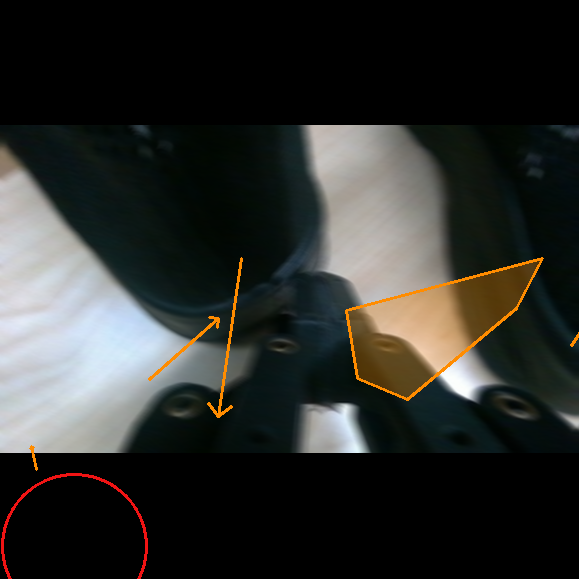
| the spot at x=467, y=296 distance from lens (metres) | 0.126 |
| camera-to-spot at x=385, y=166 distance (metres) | 0.150 |
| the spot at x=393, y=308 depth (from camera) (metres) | 0.131 |
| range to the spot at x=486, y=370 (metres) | 0.126 |
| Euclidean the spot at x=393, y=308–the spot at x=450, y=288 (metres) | 0.029 |
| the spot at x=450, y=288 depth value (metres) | 0.135 |
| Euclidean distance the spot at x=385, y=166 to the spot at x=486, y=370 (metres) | 0.106 |
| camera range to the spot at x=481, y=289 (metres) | 0.119 |
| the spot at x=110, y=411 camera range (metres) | 0.117 |
